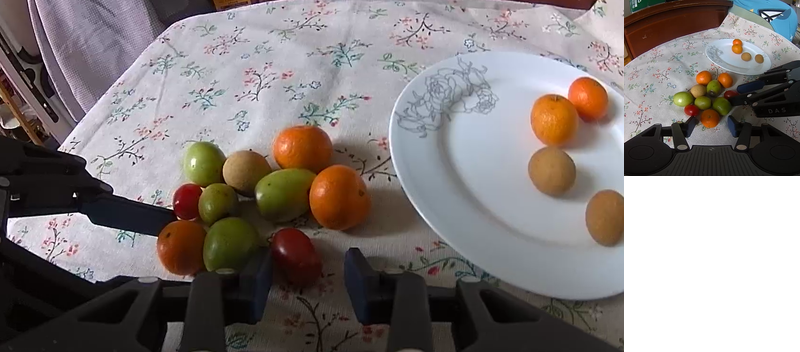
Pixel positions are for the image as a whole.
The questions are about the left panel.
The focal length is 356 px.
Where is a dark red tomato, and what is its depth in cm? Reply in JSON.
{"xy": [296, 254], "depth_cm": 15.8}
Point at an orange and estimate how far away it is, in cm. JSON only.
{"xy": [181, 247], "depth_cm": 17.0}
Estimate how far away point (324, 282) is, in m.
0.17
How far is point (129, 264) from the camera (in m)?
0.19
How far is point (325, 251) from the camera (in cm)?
17.7
